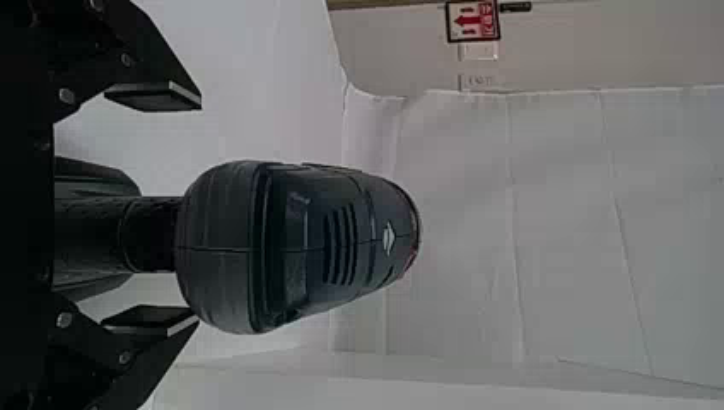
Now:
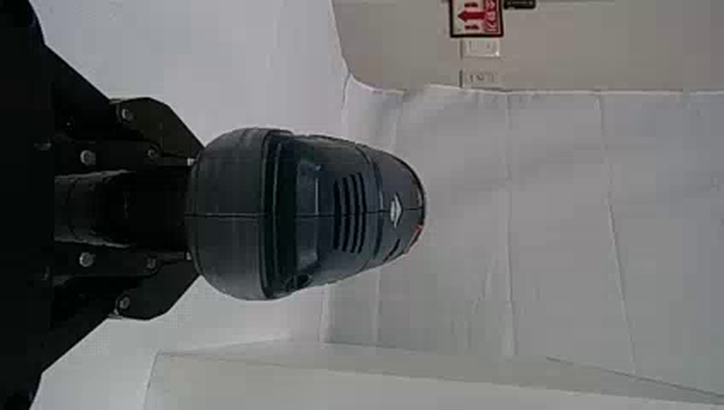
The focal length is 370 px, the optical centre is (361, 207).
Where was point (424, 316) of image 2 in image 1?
[432, 322]
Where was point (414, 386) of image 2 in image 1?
[420, 392]
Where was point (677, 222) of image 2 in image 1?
[684, 218]
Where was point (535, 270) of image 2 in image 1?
[542, 272]
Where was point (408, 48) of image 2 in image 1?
[407, 55]
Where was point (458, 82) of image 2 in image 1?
[457, 86]
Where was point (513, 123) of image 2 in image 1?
[513, 125]
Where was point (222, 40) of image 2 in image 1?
[221, 56]
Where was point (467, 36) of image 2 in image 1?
[464, 41]
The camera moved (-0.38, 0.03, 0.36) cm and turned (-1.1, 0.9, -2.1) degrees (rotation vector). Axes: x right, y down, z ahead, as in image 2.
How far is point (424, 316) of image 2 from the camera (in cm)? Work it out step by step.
In image 1: (432, 322)
Lens distortion: small
With the camera's turn undone = (432, 322) rotated by (1.1, -0.9, 2.1) degrees = (422, 316)
Parallax in x = 422 − 424 = -2 px, too small to triangulate
Depth by eye ≈ 78.9 cm
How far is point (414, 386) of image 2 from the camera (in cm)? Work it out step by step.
In image 1: (420, 392)
Lens distortion: small
With the camera's turn undone = (420, 392) rotated by (1.1, -0.9, 2.1) degrees = (407, 385)
Parallax in x = 407 − 414 = -7 px, too small to triangulate
Depth by eye ≈ 23.3 cm
